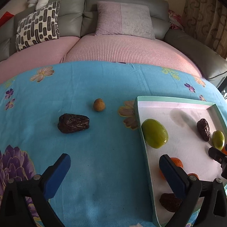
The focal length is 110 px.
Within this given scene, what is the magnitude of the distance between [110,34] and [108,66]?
42.1 cm

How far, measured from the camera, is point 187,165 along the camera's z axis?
0.15 metres

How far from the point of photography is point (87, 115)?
7.79 inches

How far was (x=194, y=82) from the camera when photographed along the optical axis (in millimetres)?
319

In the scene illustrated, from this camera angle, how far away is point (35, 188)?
0.147 ft

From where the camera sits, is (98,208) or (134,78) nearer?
(98,208)

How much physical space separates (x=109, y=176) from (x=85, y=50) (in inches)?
17.63

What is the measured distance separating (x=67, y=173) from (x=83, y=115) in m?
0.11

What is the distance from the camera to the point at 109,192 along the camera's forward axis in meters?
0.12

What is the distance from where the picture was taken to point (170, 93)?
0.843 ft

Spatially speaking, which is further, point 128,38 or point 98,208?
point 128,38

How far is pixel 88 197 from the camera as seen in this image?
0.12 metres

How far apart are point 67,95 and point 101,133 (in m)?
0.12

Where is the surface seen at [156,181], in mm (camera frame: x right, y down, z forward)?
(69, 106, 133)

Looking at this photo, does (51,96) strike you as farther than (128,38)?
No

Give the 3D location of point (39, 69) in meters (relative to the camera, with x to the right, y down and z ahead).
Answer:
(-0.257, -0.161, 0.284)

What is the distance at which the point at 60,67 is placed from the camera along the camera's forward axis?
286 millimetres

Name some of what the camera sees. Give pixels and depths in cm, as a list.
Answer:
- dark date (73, 123): 16.2 cm
- blue flowered cloth (94, 84): 24.9 cm
- pink-covered sofa (112, 47): 40.0 cm
- small longan (98, 104): 19.4 cm
